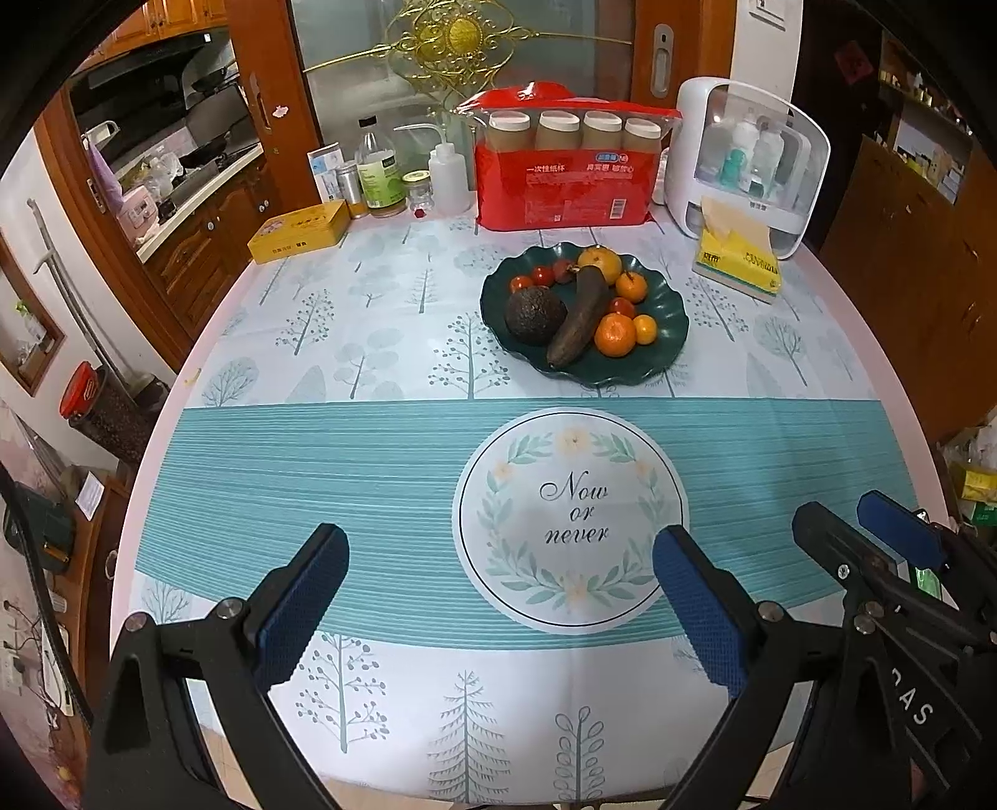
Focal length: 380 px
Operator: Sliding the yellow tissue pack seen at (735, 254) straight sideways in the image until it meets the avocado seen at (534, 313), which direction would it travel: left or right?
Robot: left
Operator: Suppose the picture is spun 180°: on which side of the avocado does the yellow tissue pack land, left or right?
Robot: left
